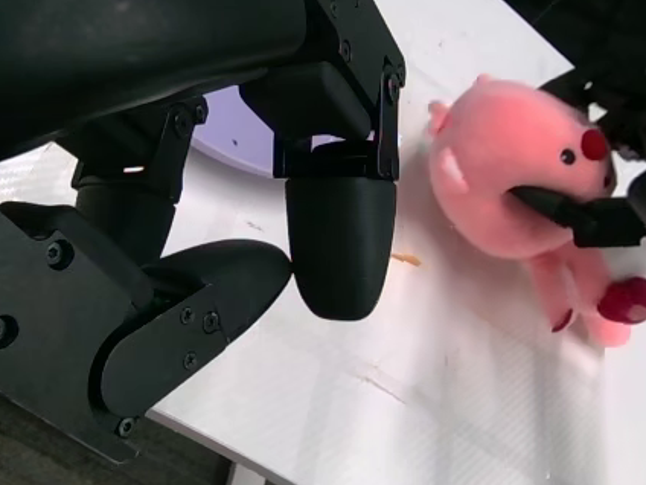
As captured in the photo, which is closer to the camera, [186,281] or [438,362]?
[186,281]

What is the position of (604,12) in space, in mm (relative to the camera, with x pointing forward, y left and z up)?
(910, -434, 354)

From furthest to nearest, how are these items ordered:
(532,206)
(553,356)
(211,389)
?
(553,356), (532,206), (211,389)

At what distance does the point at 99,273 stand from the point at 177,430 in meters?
0.21

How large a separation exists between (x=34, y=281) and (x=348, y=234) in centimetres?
7.1

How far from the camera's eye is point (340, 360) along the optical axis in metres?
0.34

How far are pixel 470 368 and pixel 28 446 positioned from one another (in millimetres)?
670

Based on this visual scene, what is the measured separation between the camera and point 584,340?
0.50m

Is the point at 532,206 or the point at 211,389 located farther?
the point at 532,206

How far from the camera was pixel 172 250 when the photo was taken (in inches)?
11.65

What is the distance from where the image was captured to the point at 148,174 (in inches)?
5.20

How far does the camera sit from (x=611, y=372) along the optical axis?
0.51m

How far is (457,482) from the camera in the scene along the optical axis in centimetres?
36.3

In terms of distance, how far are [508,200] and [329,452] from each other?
7.11 inches

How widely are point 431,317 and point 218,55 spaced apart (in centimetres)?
33.8

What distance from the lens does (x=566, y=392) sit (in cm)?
45.8

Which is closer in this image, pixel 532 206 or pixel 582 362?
pixel 532 206

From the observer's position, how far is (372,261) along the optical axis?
141 mm

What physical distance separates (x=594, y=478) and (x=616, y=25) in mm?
744

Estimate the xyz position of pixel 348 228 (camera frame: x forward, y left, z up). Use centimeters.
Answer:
(13.7, -0.6, 0.3)

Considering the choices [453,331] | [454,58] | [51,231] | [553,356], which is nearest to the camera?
[51,231]

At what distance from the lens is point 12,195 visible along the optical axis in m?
0.26

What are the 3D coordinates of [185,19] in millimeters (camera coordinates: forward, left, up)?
(74, 17, 28)
